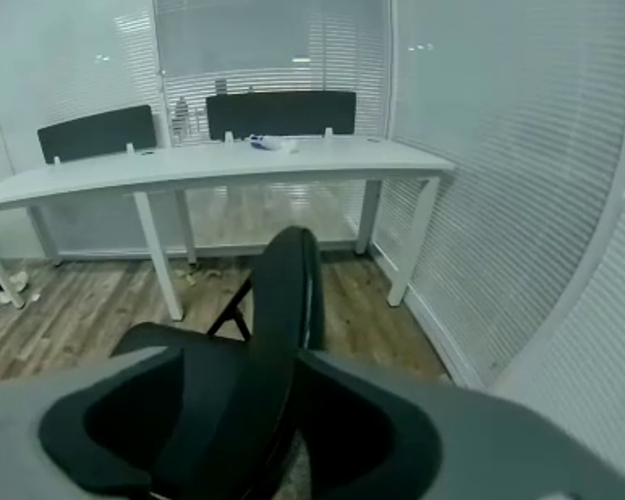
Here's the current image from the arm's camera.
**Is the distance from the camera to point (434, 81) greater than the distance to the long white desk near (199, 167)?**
yes

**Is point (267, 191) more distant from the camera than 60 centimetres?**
yes

